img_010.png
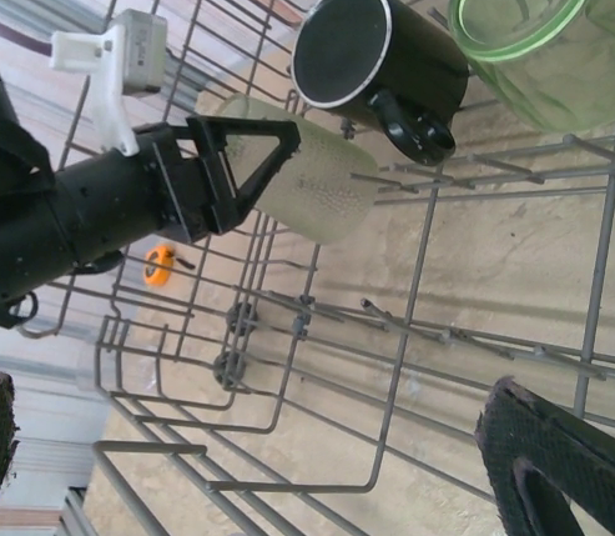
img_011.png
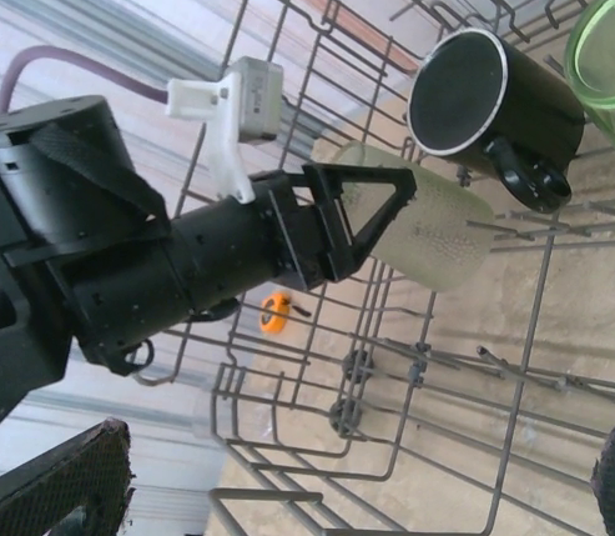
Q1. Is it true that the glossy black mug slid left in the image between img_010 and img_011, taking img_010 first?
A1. No

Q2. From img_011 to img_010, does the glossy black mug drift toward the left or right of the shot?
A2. Left

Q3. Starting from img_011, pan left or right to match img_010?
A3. Right

